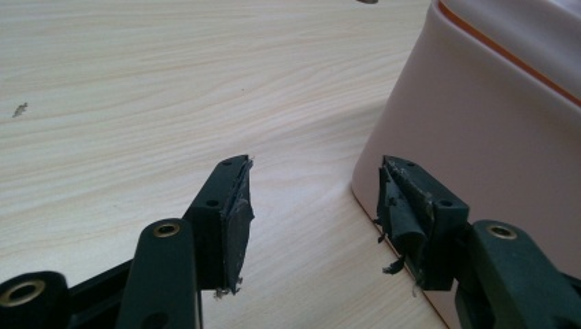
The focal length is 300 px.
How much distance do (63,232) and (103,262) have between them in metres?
0.031

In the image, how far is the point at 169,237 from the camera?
0.216 ft

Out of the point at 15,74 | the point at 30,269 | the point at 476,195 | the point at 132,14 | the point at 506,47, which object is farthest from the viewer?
the point at 132,14

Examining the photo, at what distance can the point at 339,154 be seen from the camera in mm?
238

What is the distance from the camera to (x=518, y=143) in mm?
104

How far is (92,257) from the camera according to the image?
159 millimetres

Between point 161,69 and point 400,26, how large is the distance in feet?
1.096

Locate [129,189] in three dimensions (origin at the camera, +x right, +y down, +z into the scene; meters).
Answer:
(-0.102, 0.016, 0.188)

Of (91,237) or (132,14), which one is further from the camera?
(132,14)

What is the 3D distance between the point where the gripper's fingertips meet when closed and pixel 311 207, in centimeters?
9.1

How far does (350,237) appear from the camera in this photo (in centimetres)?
19.2

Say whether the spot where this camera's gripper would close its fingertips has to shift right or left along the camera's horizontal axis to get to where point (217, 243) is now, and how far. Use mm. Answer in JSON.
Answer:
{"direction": "left", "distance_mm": 28}

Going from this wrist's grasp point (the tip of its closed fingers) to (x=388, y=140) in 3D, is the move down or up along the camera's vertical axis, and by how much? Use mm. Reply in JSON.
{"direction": "up", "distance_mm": 21}

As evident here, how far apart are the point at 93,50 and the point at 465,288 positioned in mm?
328

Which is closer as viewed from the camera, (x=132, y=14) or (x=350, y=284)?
(x=350, y=284)

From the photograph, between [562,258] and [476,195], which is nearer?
[562,258]

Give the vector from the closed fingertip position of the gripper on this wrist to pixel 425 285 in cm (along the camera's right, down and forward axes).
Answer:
(2.5, 2.4, -3.7)

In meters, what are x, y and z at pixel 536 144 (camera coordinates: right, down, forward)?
(0.083, -0.007, 0.099)

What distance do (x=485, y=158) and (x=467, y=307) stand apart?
0.235 feet

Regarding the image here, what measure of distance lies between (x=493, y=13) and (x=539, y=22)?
0.047 feet

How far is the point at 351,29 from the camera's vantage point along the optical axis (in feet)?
1.276

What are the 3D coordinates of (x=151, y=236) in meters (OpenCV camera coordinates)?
(-0.031, 0.016, 0.066)

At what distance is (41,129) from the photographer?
0.206 metres

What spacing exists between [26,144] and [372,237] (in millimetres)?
237

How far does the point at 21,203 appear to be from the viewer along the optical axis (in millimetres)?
171

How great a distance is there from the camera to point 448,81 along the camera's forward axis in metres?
0.122

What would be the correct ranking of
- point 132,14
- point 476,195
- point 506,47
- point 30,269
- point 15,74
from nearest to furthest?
point 506,47 < point 476,195 < point 30,269 < point 15,74 < point 132,14
